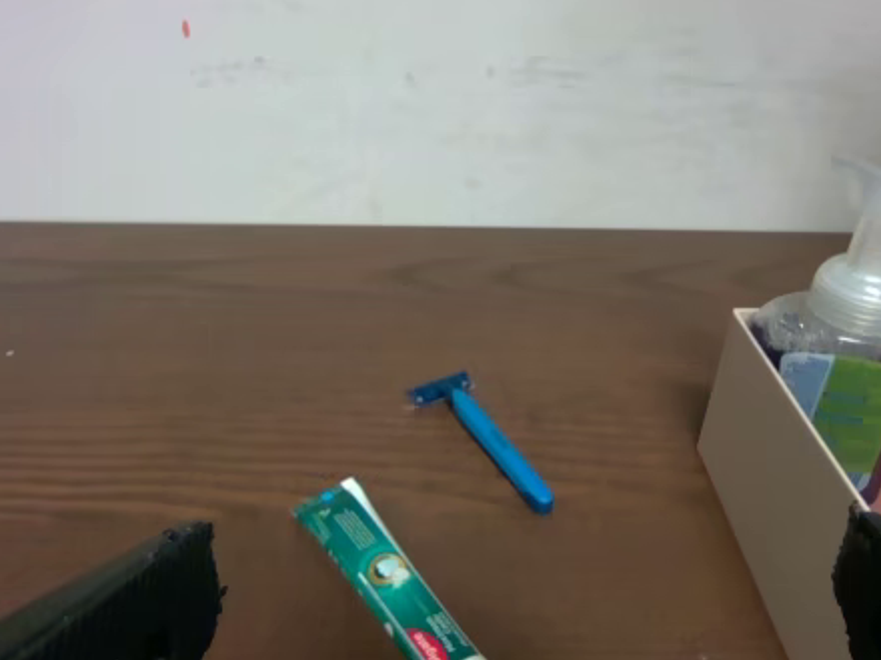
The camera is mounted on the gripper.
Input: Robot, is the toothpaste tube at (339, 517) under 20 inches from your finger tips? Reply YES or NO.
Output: YES.
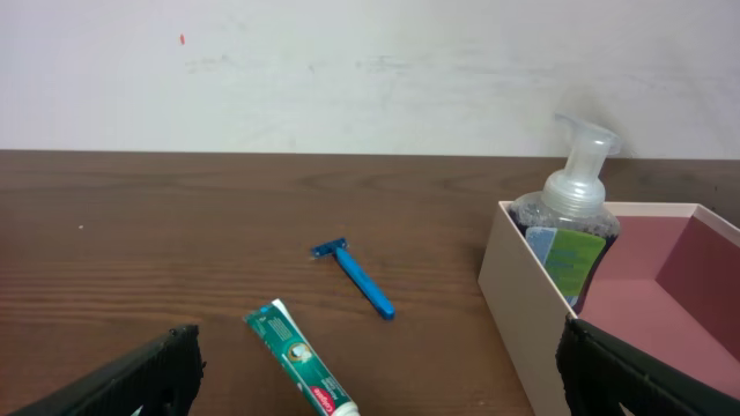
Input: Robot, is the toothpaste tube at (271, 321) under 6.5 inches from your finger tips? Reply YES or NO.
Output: NO.
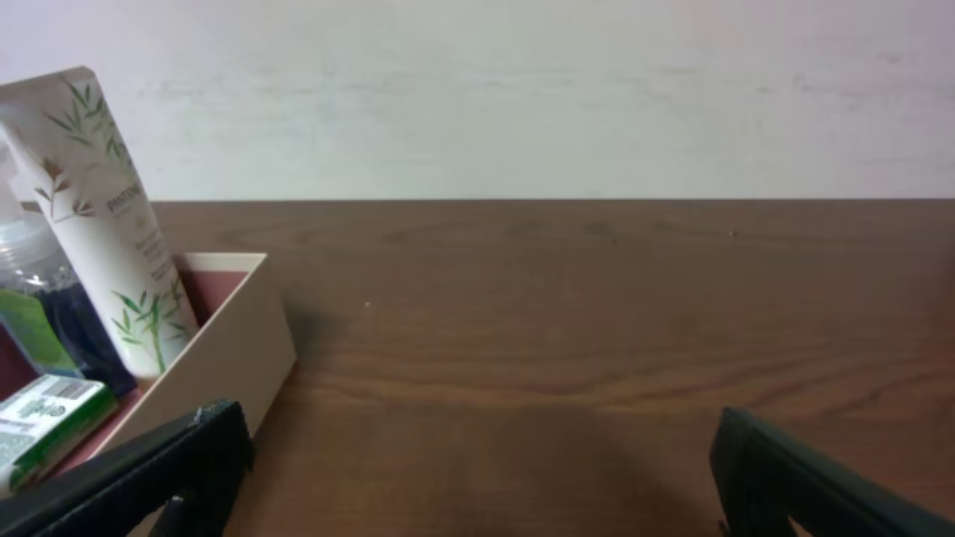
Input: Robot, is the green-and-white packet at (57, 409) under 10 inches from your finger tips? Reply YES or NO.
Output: NO.
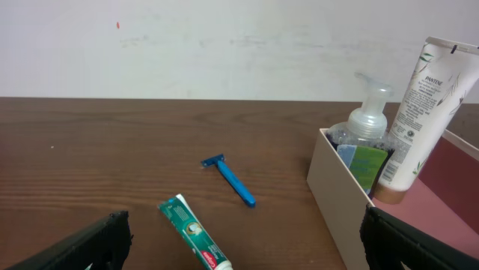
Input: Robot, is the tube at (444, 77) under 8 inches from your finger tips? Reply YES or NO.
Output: NO.
